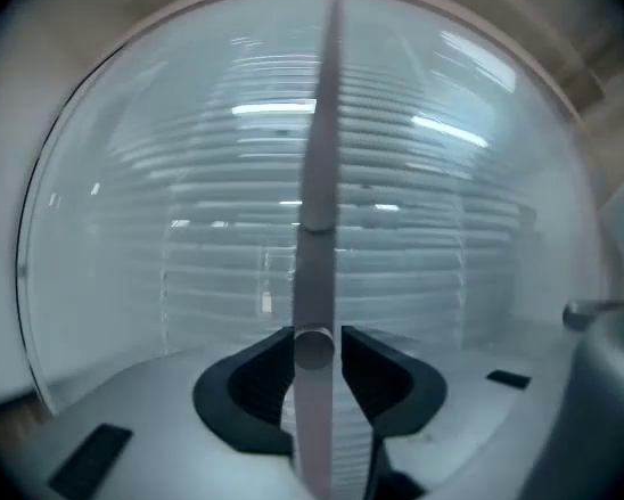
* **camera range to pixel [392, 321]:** 153 mm.
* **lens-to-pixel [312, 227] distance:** 139 mm.
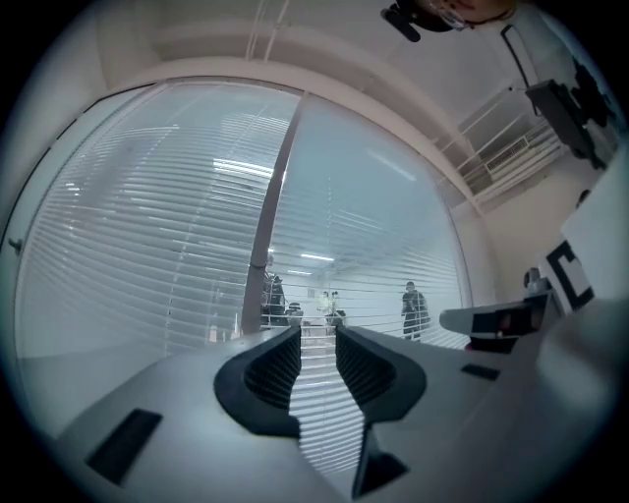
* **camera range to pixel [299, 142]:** 444 mm.
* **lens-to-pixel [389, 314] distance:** 383 mm.
